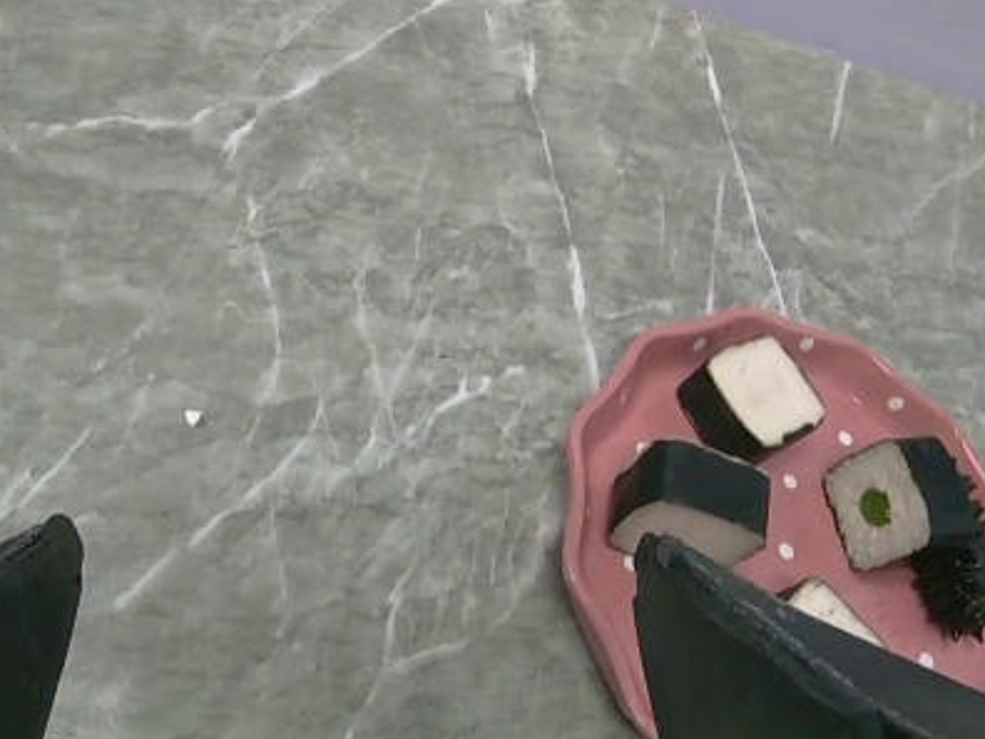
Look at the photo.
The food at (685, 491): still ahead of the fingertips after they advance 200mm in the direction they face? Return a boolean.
false
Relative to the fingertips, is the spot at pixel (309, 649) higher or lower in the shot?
lower
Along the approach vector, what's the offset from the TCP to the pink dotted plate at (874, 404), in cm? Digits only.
17.8
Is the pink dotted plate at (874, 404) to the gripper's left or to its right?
right
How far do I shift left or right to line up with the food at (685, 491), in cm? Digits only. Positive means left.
-9.5
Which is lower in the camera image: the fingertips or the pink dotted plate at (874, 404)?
the fingertips
